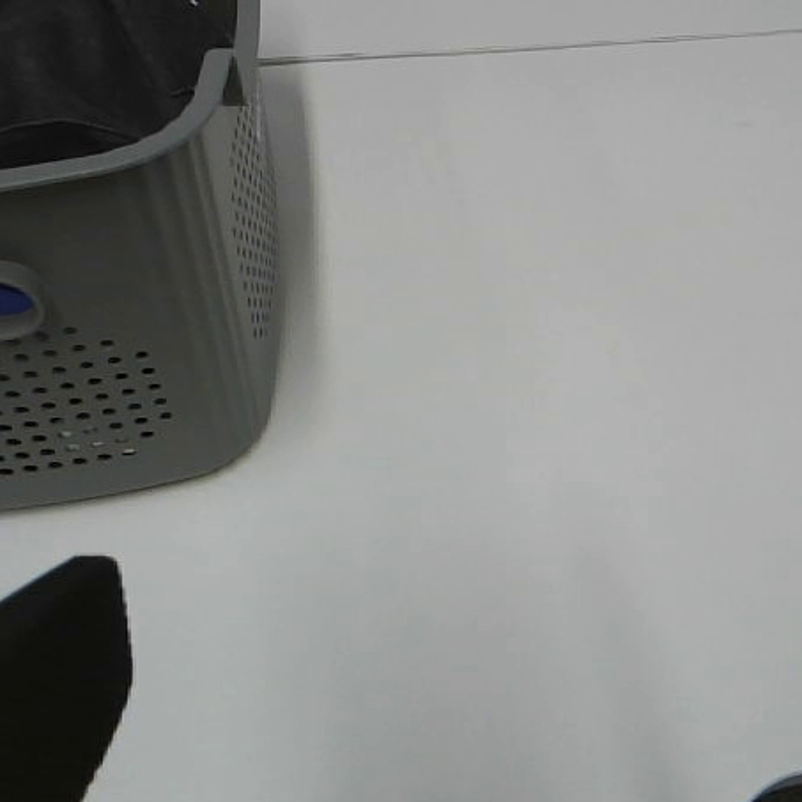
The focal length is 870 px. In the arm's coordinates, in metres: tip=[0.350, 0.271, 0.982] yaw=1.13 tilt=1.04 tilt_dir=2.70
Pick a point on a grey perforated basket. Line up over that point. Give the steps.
Grey perforated basket: at (108, 337)
Going straight down, the gripper lands: below the picture
Offset right in the picture ≈ -0.137 m
Offset up in the picture ≈ 0.175 m
Picture right, in the arm's axes = (cos(yaw), sin(yaw)) = (cos(1.13), sin(1.13)) = (0.427, 0.904)
Picture up, in the arm's axes = (-sin(yaw), cos(yaw)) = (-0.904, 0.427)
Move = offset right · picture right + offset up · picture up = -0.137 · (0.427, 0.904) + 0.175 · (-0.904, 0.427) = (-0.217, -0.049) m
Target = tip + move = (0.350, 0.271) + (-0.217, -0.049) = (0.133, 0.222) m
Distance to move = √((-0.217)² + (-0.049)²) = 0.222 m
Lined up already (within 0.02 m)? 0.222 ≥ 0.02, so no
